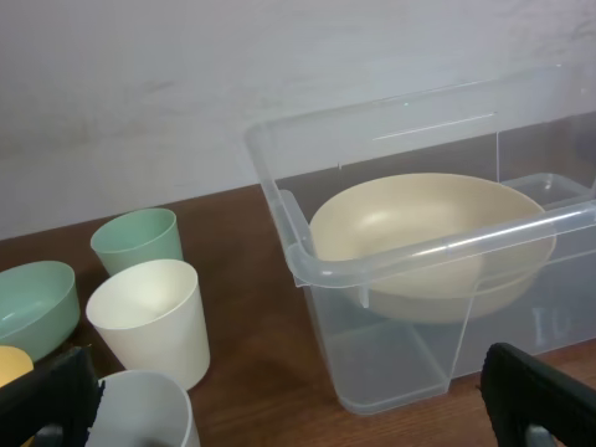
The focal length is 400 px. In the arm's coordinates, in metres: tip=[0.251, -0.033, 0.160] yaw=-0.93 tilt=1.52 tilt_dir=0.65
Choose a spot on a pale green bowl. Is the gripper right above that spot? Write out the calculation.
Pale green bowl: pixel (18, 311)
Where the gripper would land: below the picture
Gap right in the picture ≈ -0.312 m
Gap up in the picture ≈ 0.251 m
Picture right, in the arm's axes = (cos(yaw), sin(yaw)) = (cos(-0.93), sin(-0.93)) = (0.598, -0.802)
Picture up, in the arm's axes = (-sin(yaw), cos(yaw)) = (0.802, 0.598)
Move = gap right × picture right + gap up × picture up = -0.312 × (0.598, -0.802) + 0.251 × (0.802, 0.598) = (0.015, 0.400) m
Target = tip + move = (0.251, -0.033) + (0.015, 0.400) = (0.266, 0.367) m
Distance to move = √(0.015² + 0.400²) = 0.400 m
Lined up (within 0.02 m)? 0.400 ≥ 0.02, so no
